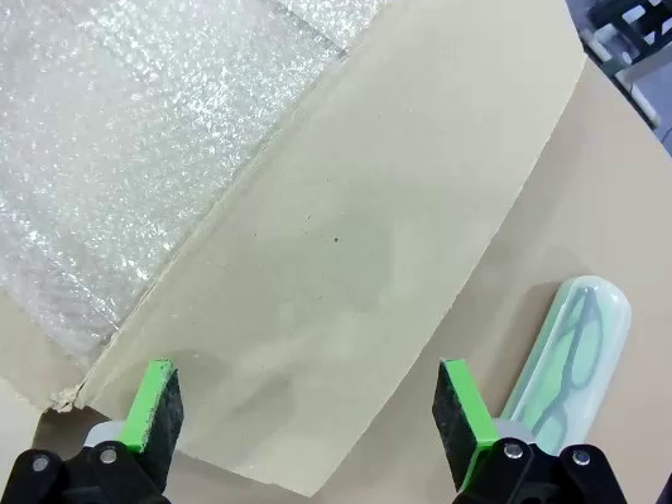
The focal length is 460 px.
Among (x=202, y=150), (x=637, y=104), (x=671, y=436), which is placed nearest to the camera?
(x=202, y=150)

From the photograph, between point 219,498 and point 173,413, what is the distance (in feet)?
0.427

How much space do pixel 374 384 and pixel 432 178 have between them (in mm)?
98

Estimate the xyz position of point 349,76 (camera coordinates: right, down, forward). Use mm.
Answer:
(5, -66, 163)

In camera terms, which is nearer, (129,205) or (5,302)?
(5,302)

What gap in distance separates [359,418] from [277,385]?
0.054m

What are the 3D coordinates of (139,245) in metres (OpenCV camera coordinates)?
(-0.099, -0.003, 0.217)

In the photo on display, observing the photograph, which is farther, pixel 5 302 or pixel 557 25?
pixel 557 25

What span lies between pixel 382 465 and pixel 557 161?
23.4 centimetres

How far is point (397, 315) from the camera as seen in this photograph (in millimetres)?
204

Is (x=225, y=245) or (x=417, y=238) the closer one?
(x=225, y=245)

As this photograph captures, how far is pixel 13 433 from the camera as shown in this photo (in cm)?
12.4

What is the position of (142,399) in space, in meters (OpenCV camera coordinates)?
(-0.053, 0.040, 0.112)

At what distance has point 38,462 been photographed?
0.265 ft

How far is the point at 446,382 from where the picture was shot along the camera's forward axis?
0.129 meters

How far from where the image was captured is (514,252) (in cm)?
27.7

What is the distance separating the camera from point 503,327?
0.884 feet

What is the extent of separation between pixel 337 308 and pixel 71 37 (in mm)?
221

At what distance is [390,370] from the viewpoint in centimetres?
21.0

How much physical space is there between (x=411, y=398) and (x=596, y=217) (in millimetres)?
190

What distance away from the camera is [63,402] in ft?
0.408

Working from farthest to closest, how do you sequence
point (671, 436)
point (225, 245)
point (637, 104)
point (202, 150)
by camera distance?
point (637, 104), point (671, 436), point (202, 150), point (225, 245)

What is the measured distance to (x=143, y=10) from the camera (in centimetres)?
23.2
